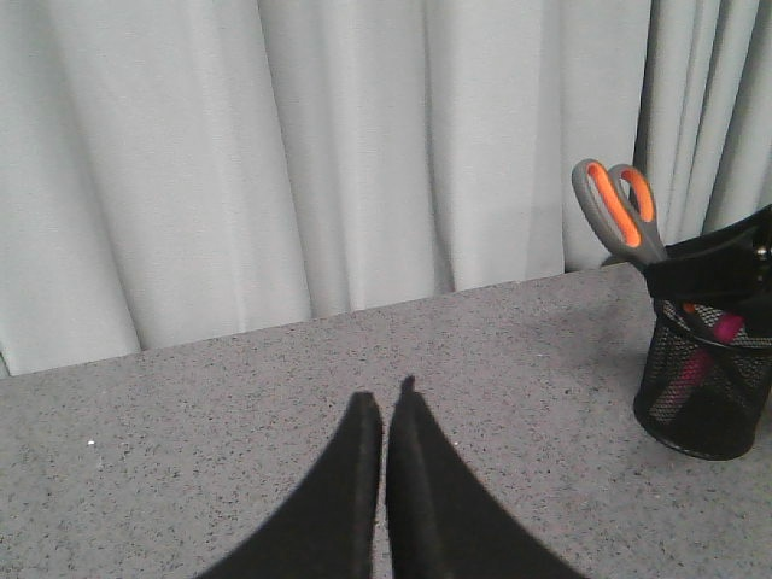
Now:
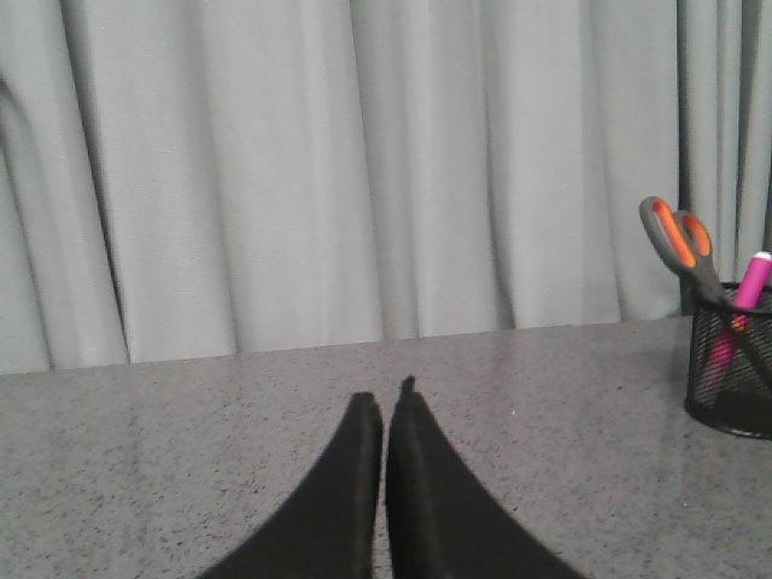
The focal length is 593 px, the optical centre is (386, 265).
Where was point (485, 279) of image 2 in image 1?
[423, 240]
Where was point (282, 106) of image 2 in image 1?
[159, 49]
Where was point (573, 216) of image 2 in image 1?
[522, 169]
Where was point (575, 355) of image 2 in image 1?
[520, 333]
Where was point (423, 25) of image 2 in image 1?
out of view
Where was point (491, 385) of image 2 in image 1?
[433, 390]
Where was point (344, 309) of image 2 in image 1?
[263, 292]
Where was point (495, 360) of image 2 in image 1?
[435, 346]
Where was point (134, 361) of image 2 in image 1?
[14, 370]
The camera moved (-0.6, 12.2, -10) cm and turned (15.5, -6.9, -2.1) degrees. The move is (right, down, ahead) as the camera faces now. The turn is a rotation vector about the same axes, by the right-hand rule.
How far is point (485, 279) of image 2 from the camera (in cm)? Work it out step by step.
Match in image 1: (423, 240)
Lens distortion: small
With the camera's turn undone = (423, 240) rotated by (-15.5, 6.9, 2.1) degrees = (496, 407)
Disparity in y = 407 - 279 = 128 px
Pixels from centre = 407 - 265 = 142 px
Depth = (focal length * move down - pixels from centre * move ahead) / disparity = (593 * 12.2 - 142 * (-10)) / 128 = (7234.6 - (-1420)) / 128 = 8654.6 / 128 = 67.6 cm
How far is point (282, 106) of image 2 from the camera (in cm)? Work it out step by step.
Match in image 1: (159, 49)
Lens distortion: small
With the camera's turn undone = (159, 49) rotated by (-15.5, 6.9, 2.1) degrees = (253, 217)
Disparity in y = 217 - 106 = 111 px
Pixels from centre = 217 - 265 = -48 px
Depth = (focal length * move down - pixels from centre * move ahead) / disparity = (593 * 12.2 - (-48) * (-10)) / 111 = (7234.6 - 480) / 111 = 6754.6 / 111 = 60.9 cm
